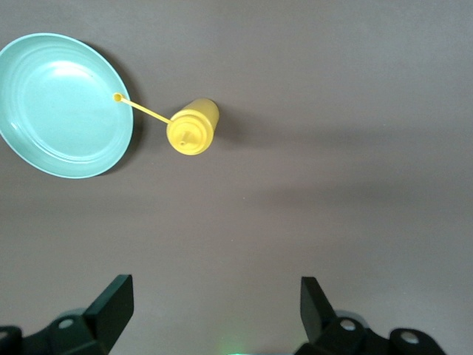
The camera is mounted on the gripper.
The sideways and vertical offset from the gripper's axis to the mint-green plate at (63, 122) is 24.8 cm left and 11.3 cm up.
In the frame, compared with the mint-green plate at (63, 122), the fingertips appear lower.
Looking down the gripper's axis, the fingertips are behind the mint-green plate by 27.7 cm.
